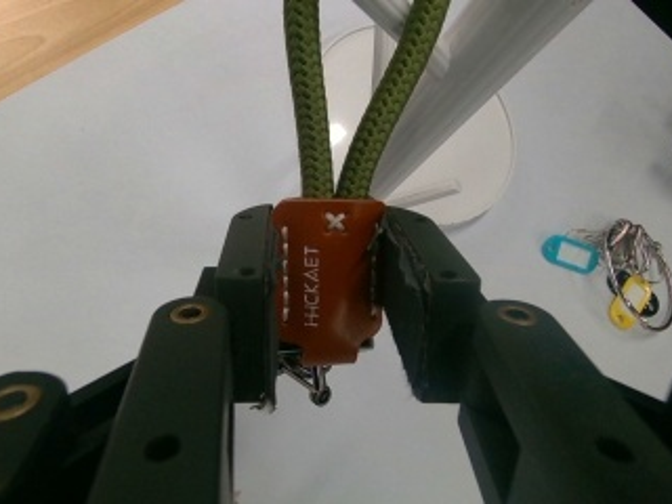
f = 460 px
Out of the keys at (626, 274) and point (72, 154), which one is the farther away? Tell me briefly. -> That's the keys at (626, 274).
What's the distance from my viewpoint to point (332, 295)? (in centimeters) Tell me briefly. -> Around 10 cm.
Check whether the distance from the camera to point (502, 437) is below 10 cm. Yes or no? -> Yes
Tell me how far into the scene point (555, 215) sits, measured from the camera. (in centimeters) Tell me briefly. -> 38 cm or so.
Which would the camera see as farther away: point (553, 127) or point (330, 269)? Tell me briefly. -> Point (553, 127) is farther.
